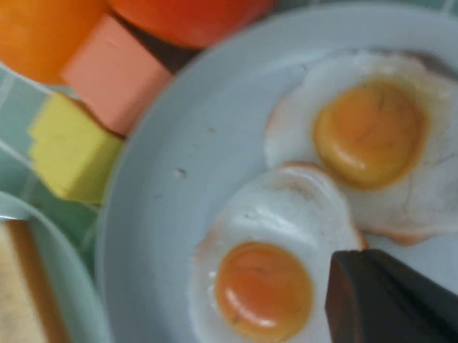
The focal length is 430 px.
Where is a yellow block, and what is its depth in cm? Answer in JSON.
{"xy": [75, 149], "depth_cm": 19.2}
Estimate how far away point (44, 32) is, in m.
0.183
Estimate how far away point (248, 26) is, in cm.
19.0
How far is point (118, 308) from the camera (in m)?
0.197
